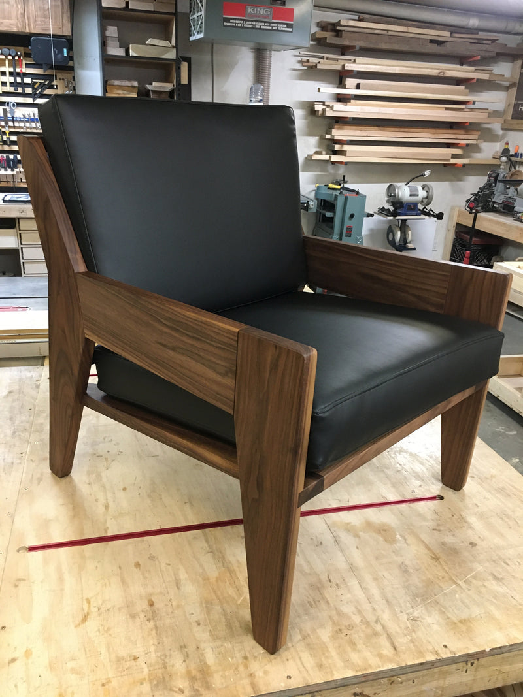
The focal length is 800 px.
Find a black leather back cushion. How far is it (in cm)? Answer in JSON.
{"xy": [182, 195], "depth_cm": 161.3}
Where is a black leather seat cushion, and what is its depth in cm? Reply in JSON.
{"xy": [349, 367], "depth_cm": 134.2}
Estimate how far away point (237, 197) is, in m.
1.71
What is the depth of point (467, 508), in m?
1.72
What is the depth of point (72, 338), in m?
1.57
